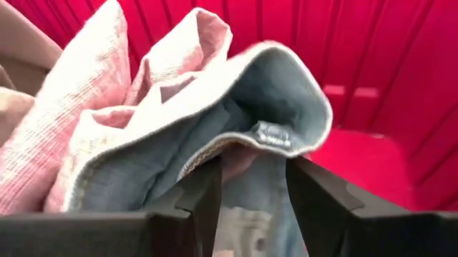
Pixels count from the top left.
The blue garment at <278, 93> sideways from the fingers: how far? Tell me briefly. -> Roughly 1.1 centimeters right.
need the TCP aimed at the blue garment at <278, 93>, camera frame up or down? Tell me briefly. -> Up, as the camera sees it.
